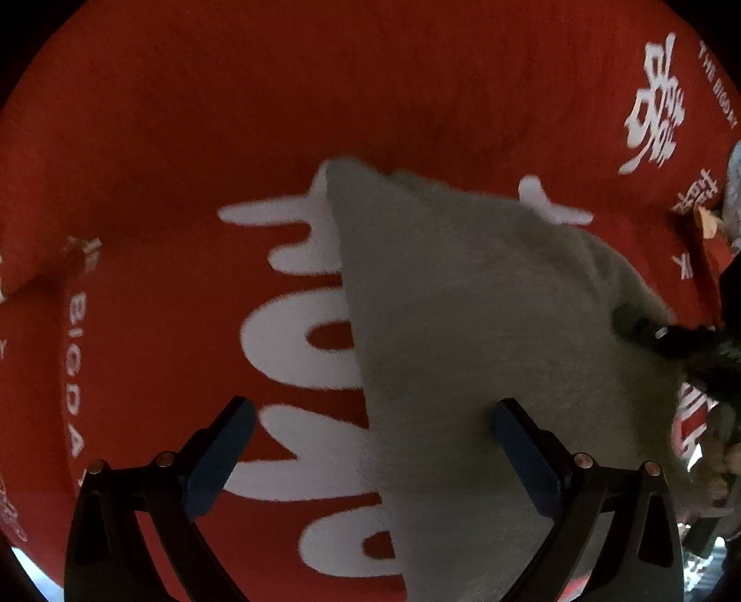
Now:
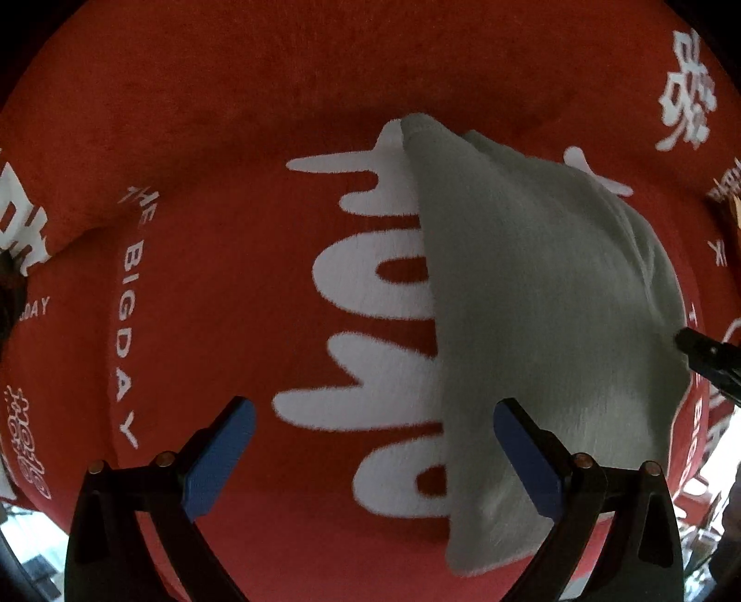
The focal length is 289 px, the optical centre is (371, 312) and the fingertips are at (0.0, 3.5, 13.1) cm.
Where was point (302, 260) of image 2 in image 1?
[233, 324]
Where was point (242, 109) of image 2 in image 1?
[167, 160]
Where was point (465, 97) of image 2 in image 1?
[407, 136]
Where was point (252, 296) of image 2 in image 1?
[186, 362]
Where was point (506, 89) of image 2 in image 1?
[455, 122]
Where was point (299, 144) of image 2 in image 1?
[230, 192]
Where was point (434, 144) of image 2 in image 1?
[357, 187]
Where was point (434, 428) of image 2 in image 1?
[372, 499]
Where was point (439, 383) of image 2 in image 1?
[374, 454]
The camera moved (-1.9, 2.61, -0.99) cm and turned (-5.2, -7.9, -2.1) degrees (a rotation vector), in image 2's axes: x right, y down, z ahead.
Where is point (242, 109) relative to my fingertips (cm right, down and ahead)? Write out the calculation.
Match in image 1: (167, 160)
Lens distortion: too large to triangulate
Depth ≈ 15.7 cm
Right of the camera ≈ -9.5 cm
Down from the camera ≈ -14.9 cm
From the fingertips = (right, down, depth) − fingertips = (-9.5, -14.9, 15.7) − (0.0, 3.5, 13.1) = (-9.5, -18.4, 2.6) cm
If I closed now, would that point be between the fingertips? no
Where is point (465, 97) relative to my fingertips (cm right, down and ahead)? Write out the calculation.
Match in image 1: (407, 136)
Lens distortion: too large to triangulate
Depth ≈ 17.0 cm
Right of the camera ≈ 7.4 cm
Down from the camera ≈ -16.8 cm
From the fingertips = (right, down, depth) − fingertips = (7.4, -16.8, 17.0) − (0.0, 3.5, 13.1) = (7.4, -20.3, 3.9) cm
If I closed now, would that point be between the fingertips? no
